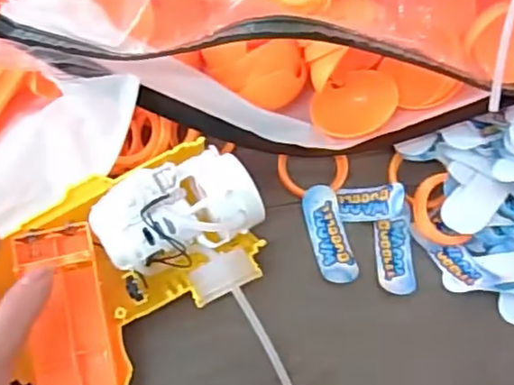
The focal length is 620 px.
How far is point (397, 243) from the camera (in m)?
0.29
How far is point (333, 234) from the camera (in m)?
0.30
